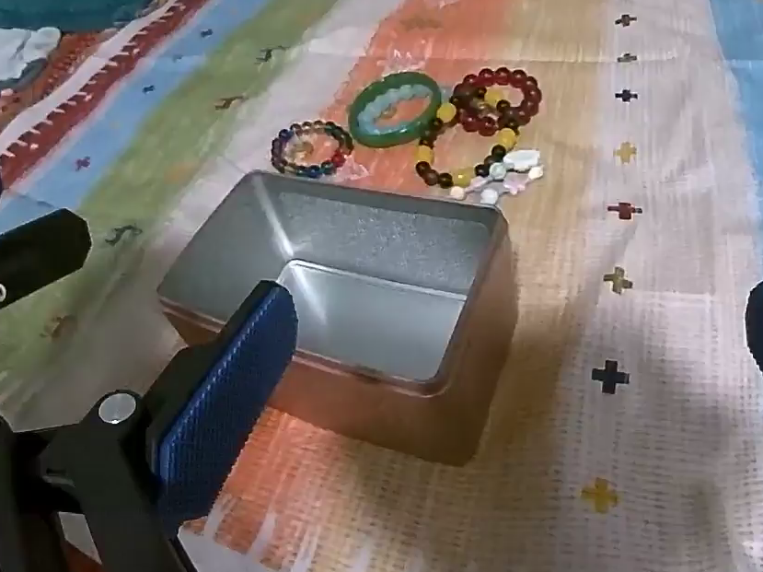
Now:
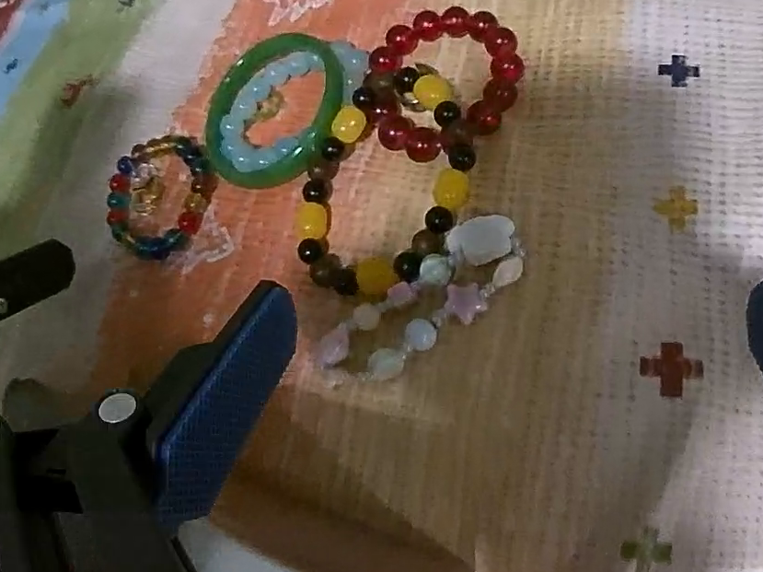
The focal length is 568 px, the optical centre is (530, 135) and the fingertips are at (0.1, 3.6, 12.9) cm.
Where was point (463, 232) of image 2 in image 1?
[513, 156]
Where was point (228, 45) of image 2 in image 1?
[354, 84]
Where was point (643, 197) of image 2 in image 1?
[607, 148]
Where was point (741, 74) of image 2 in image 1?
[660, 96]
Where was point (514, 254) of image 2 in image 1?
[539, 165]
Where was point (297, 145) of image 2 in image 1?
[414, 122]
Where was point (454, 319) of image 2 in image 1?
[506, 192]
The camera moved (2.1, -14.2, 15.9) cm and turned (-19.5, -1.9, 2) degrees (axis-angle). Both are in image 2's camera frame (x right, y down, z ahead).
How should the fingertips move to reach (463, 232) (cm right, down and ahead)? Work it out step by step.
Same point in image 1: (513, 156)
Lens distortion: small
Without the rotation = (513, 156) rotated by (19.5, 1.9, -2) degrees = (529, -42)
Shift in y = -42 - 232 = -274 px
Pixels from centre = -42 - 135 = -177 px
Depth = (focal length * move down - pixels from centre * move ahead) / shift = (568 * (-14.2) - (-177) * 15.9) / (-274) = (-8065.6 - (-2814.3)) / (-274) = -5251.3 / (-274) = 19.2 cm
Right of the camera = (x - centre x) * depth / focal length = (463 - 530) * 19.2 / 568 = -2.3 cm
Down from the camera = (y - centre y) * depth / focal length = (232 - 135) * 19.2 / 568 = 3.3 cm
From the fingertips = (right, down, depth) - fingertips = (-2.3, 3.3, 19.2) - (0.1, 3.6, 12.9) = (-2.4, -0.3, 6.3) cm
Would closing now pinch that exact spot? no
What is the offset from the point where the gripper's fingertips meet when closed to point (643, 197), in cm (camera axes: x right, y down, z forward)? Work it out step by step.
Same point in image 1: (607, 148)
Lens distortion: small
Without the rotation = (607, 148) rotated by (19.5, 1.9, -2) degrees = (628, -55)
Shift in y = -55 - 197 = -252 px
Pixels from centre = -55 - 135 = -190 px
Depth = (focal length * move down - pixels from centre * move ahead) / shift = (568 * (-14.2) - (-190) * 15.9) / (-252) = (-8065.6 - (-3021)) / (-252) = -5044.6 / (-252) = 20.0 cm
Right of the camera = (x - centre x) * depth / focal length = (643 - 530) * 20.0 / 568 = 4.0 cm
Down from the camera = (y - centre y) * depth / focal length = (197 - 135) * 20.0 / 568 = 2.2 cm
From the fingertips = (right, down, depth) - fingertips = (4.0, 2.2, 20.0) - (0.1, 3.6, 12.9) = (3.9, -1.4, 7.1) cm
Would closing now pinch that exact spot? no
